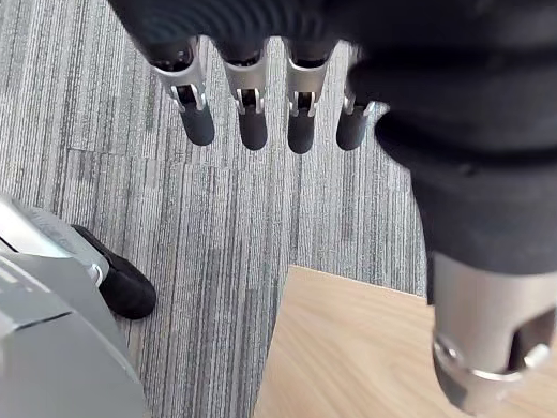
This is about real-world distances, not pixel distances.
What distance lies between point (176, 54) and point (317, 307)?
402 mm

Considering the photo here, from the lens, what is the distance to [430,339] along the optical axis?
0.877ft

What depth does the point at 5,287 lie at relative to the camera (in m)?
0.136

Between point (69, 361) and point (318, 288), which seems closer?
point (69, 361)

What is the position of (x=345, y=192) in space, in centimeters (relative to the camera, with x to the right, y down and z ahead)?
(14.6, -3.6, 69.9)

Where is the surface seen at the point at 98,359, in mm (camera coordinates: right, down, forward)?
(-66, 55, 121)

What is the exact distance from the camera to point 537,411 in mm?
185

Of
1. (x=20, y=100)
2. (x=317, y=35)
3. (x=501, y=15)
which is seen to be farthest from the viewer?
(x=20, y=100)

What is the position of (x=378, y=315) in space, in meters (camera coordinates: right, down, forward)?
(0.104, 0.110, 0.333)

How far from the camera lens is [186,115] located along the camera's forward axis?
16.7 cm

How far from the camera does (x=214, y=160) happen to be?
2.006 feet

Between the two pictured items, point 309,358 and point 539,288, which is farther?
point 309,358

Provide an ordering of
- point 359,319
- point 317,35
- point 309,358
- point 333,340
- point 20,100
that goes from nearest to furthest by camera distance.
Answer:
1. point 317,35
2. point 359,319
3. point 333,340
4. point 309,358
5. point 20,100

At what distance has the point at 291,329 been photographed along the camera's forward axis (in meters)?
0.511

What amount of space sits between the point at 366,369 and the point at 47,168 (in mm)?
543

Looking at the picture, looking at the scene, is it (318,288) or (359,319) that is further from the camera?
(318,288)

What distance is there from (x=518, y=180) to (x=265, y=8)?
0.049 m

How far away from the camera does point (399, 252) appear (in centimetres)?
73.6

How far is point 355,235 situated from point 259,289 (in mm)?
238

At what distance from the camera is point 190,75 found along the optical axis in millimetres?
131

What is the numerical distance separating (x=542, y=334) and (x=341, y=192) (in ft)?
2.133

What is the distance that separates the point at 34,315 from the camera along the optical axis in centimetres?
11.4
